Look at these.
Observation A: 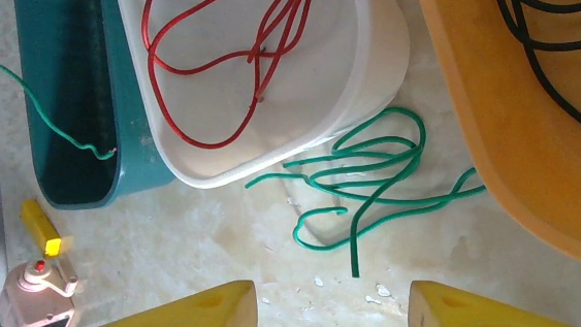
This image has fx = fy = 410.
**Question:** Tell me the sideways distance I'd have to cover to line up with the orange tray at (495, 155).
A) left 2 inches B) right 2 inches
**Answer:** B) right 2 inches

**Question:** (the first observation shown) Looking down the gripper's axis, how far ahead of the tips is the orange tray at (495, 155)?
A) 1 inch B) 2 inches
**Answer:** B) 2 inches

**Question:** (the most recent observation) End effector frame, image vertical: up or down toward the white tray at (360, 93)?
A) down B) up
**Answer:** B) up

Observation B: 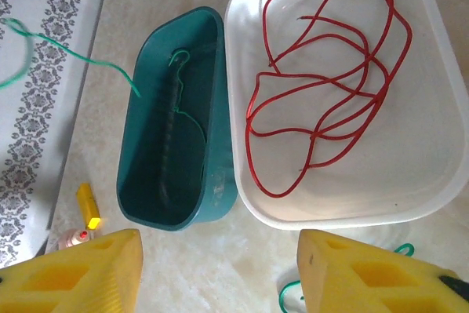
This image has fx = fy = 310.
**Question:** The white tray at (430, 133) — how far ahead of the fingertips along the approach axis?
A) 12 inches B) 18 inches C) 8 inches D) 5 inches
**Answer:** D) 5 inches

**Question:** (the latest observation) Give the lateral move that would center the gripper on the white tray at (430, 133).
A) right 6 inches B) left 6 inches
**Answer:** A) right 6 inches

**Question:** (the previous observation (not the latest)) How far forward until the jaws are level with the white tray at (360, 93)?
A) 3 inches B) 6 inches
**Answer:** A) 3 inches

